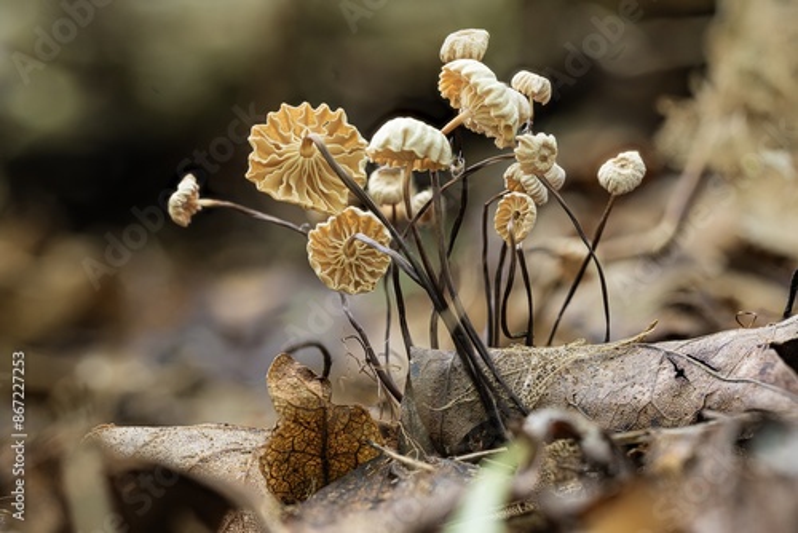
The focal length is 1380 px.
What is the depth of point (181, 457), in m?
0.146
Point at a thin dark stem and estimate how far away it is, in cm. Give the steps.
Pixel: (439, 304)
Edges: (315, 134), (503, 431)
Size in the image = sqrt((503 - 315)^2 + (431 - 134)^2) = 352 px
Actual size ≈ 3.5 cm
Depth = focal length * actual size / size in the image = 1380 * 3.5 / 352 = 13.7 cm
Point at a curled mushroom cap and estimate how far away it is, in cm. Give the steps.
Pixel: (302, 158)
Edges: (249, 142), (364, 169)
Size in the image = sqrt((364 - 249)^2 + (169 - 142)^2) = 118 px
Actual size ≈ 1.2 cm
Depth = focal length * actual size / size in the image = 1380 * 1.2 / 118 = 14.0 cm
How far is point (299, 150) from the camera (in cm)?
14.3
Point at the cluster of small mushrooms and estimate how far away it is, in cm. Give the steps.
Pixel: (402, 150)
Edges: (173, 214), (636, 153)
Size in the image = sqrt((636 - 173)^2 + (214 - 153)^2) = 467 px
Actual size ≈ 4.8 cm
Depth = focal length * actual size / size in the image = 1380 * 4.8 / 467 = 14.2 cm
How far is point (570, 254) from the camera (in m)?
0.213
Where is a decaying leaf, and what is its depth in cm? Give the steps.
Pixel: (312, 433)
Edges: (300, 364), (319, 487)
Size in the image = sqrt((319 - 300)^2 + (487 - 364)^2) = 124 px
Actual size ≈ 1.2 cm
Depth = focal length * actual size / size in the image = 1380 * 1.2 / 124 = 13.4 cm
